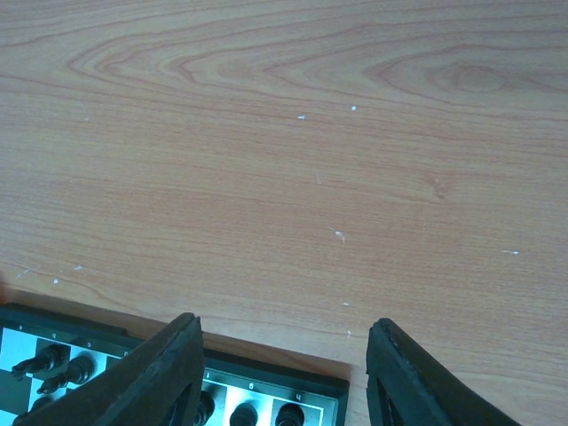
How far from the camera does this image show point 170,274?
0.258 meters

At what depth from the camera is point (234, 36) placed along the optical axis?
25.0 centimetres

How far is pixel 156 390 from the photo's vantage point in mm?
63

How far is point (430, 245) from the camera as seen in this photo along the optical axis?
0.220 metres

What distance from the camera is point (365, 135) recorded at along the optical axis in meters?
0.230

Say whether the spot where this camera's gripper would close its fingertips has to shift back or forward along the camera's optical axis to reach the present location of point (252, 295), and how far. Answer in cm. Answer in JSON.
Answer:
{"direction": "forward", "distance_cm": 14.9}

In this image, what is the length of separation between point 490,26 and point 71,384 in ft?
1.242

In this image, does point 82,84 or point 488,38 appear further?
point 82,84

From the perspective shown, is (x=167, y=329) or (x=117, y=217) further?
(x=117, y=217)

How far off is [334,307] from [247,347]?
0.069m

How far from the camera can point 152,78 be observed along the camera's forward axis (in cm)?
26.4

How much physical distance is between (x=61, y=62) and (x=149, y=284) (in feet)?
0.643

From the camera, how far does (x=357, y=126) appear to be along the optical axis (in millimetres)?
231

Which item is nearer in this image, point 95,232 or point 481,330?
point 481,330

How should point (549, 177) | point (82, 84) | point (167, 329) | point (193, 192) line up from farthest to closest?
point (82, 84) > point (193, 192) > point (549, 177) > point (167, 329)

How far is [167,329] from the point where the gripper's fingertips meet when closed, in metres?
0.033

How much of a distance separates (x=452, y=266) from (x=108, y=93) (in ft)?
0.922

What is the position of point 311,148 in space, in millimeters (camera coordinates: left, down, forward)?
(-19, -43, 237)

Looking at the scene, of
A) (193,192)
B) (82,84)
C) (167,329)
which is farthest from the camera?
(82,84)

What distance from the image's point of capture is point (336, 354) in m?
0.232

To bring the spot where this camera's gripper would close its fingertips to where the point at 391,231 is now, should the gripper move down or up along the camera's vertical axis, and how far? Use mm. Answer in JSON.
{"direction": "up", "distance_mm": 22}

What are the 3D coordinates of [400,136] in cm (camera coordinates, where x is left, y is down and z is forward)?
(-7.5, -4.9, 22.5)

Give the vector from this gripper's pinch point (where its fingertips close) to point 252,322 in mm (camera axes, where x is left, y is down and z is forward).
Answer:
(24, 44, 149)

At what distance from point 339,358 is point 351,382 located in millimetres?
18

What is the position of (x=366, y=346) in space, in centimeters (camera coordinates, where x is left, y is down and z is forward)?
(-5.4, 8.8, 22.8)

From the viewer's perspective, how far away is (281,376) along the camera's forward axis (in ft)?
0.740

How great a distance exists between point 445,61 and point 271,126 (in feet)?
0.393
